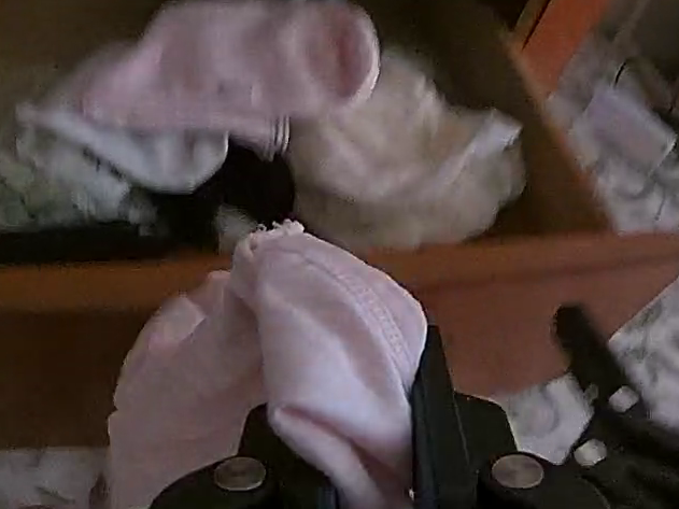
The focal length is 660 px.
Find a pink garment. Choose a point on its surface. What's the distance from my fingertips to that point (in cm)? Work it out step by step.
Where the fingertips would meet: at (364, 348), depth: about 13.1 cm
Pink garment: at (239, 66), depth: about 32.0 cm
Forward = object depth - fingertip depth = 32.0 - 13.1 = 18.9 cm
Right of the fingertips: about -6.2 cm
Down from the fingertips: about -8.9 cm
Distance = sqrt(forward^2 + right^2 + down^2) = sqrt(18.9^2 + (-6.2)^2 + (-8.9)^2) = 21.8 cm
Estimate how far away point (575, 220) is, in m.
0.364
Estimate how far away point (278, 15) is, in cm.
34.7
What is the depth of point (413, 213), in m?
0.331
